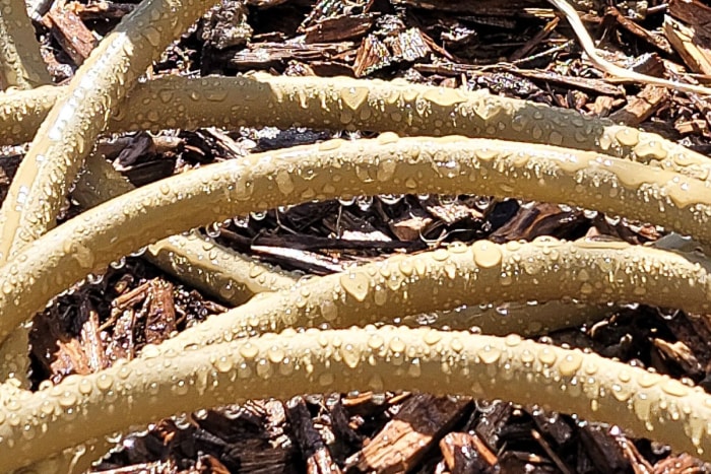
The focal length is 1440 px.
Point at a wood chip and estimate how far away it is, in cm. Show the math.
Pixel: (339, 28)
Opposite edges: (304, 38), (374, 21)
Apparent size = √((374 − 304)² + (38 − 21)²) = 72 px
Actual size ≈ 2.8 cm
Depth = focal length × actual size / apparent size = 1440 × 2.8 / 72 = 56.0 cm
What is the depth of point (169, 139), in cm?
52.5
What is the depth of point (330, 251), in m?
0.495
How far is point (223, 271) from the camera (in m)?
0.471
